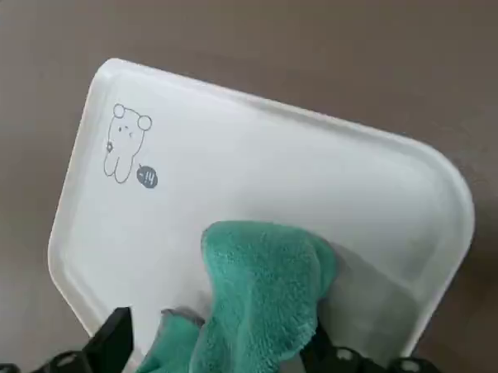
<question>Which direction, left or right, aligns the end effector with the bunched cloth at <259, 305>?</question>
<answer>right</answer>
